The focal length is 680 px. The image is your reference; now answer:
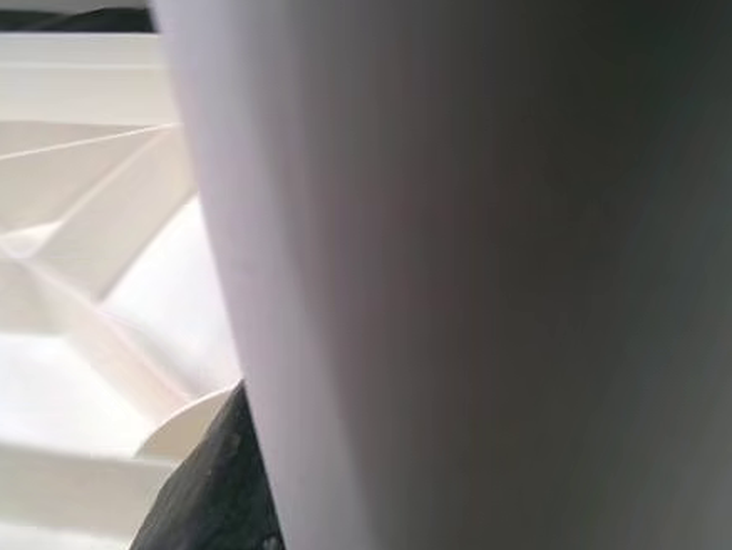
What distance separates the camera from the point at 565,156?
43 millimetres

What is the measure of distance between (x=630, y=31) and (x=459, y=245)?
1.7 cm

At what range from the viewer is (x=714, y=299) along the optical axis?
48mm

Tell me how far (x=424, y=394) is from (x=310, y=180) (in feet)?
0.061

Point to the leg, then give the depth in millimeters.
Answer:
(546, 269), 46 millimeters

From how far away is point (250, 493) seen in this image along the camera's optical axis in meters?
0.064

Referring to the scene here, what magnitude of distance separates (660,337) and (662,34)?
0.071 feet

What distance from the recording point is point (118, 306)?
189mm

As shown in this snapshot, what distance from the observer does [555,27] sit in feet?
0.130

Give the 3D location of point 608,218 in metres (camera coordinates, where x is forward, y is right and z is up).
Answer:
(0.045, 0.016, 0.004)

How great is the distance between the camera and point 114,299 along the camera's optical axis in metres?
0.192

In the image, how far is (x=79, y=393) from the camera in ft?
0.557

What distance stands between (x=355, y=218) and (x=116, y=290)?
0.535 ft

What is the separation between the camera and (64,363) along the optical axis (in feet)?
0.590

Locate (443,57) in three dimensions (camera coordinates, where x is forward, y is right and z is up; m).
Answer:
(0.042, 0.005, 0.014)
